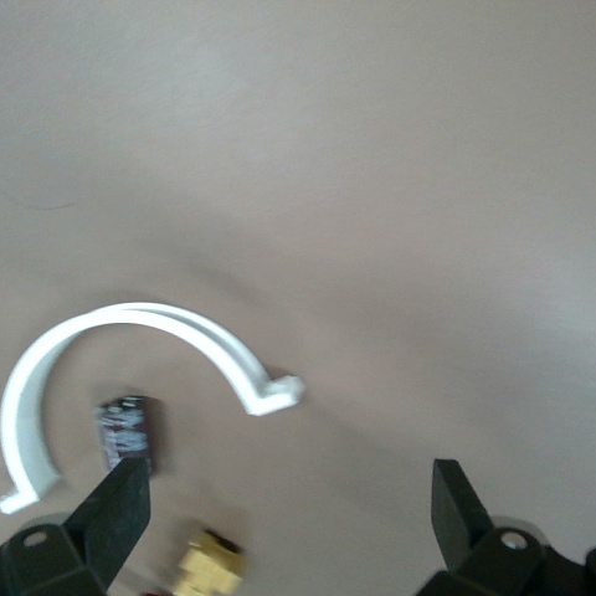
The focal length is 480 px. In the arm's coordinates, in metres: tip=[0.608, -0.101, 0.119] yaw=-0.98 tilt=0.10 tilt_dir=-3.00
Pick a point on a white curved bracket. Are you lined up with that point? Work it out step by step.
White curved bracket: pixel (262, 396)
Going straight down, the gripper lands at: (312, 369)
Error right in the image ≈ -0.027 m
Error up in the image ≈ -0.008 m
Image right, in the arm's axes = (cos(yaw), sin(yaw)) = (cos(-0.98), sin(-0.98)) = (0.557, -0.830)
Image up, in the arm's axes = (-sin(yaw), cos(yaw)) = (0.830, 0.557)
Move = error right × image right + error up × image up = -0.027 × (0.557, -0.830) + (-0.008) × (0.830, 0.557) = (-0.022, 0.018) m
Target = tip + move = (0.608, -0.101) + (-0.022, 0.018) = (0.586, -0.083) m
Distance to move = √((-0.022)² + 0.018²) = 0.028 m
Lined up (within 0.02 m)? 0.028 ≥ 0.02, so no
